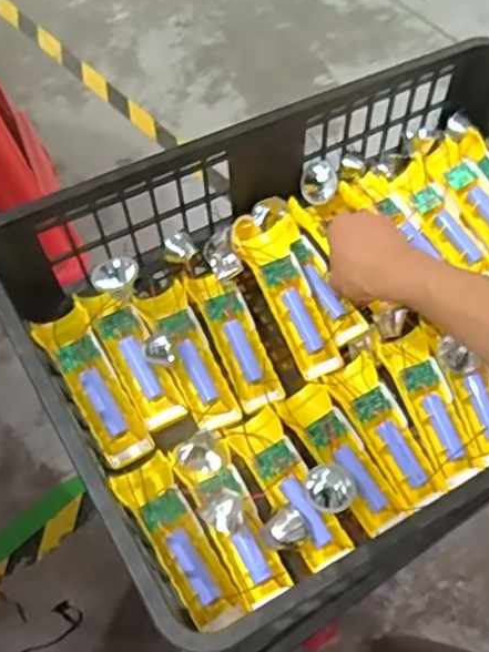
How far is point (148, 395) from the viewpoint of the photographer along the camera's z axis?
0.620 metres

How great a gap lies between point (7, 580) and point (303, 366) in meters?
0.746

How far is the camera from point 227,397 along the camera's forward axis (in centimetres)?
62.1

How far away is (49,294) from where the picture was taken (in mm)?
669

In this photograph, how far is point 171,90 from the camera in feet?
5.442

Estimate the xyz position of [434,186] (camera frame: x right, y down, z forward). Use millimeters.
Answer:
(203, -147, 695)

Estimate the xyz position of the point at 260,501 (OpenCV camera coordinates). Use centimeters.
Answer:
(1.5, 15.7, 57.3)

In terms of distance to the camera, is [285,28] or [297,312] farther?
[285,28]

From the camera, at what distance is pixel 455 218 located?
2.240 feet

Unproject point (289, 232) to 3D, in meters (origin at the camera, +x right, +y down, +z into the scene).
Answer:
(0.049, -0.094, 0.685)

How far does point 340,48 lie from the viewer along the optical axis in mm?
1677

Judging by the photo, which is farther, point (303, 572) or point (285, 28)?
point (285, 28)

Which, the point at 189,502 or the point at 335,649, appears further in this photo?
the point at 335,649

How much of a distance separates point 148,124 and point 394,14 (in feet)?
2.461

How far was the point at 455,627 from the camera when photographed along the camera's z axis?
1031mm

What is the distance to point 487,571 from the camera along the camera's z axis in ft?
3.532

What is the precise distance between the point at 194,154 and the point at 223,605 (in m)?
0.401

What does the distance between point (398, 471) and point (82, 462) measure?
27.6 cm

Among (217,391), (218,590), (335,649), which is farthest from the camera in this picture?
(335,649)

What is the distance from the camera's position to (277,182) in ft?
2.401

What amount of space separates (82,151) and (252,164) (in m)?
0.987

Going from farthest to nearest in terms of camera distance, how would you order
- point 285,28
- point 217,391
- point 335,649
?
point 285,28 → point 335,649 → point 217,391

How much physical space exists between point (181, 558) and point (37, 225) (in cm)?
31.3
